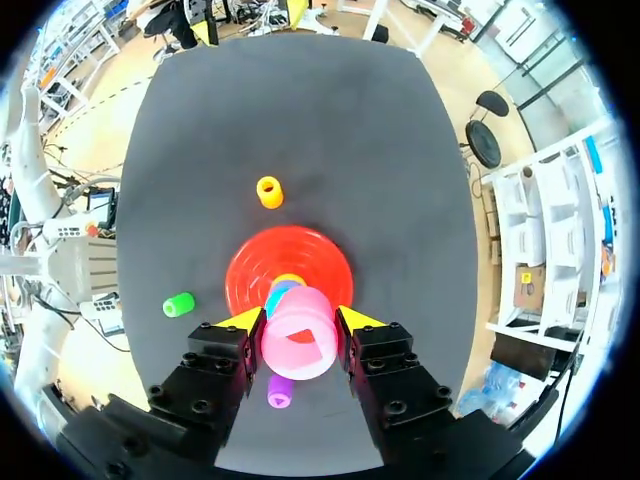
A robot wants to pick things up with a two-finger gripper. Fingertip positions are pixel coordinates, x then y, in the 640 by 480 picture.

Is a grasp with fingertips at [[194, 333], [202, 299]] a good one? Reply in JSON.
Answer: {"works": false, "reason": "misses"}

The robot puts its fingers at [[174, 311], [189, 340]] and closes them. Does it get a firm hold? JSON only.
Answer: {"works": false, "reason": "finger_hits_object"}

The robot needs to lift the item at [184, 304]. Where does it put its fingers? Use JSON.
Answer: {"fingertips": [[174, 288], [188, 319]]}

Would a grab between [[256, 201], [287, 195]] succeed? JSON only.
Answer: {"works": true}

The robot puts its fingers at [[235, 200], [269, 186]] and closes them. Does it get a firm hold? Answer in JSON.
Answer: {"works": false, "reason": "finger_hits_object"}

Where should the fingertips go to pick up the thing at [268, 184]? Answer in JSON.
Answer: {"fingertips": [[253, 202], [288, 188]]}

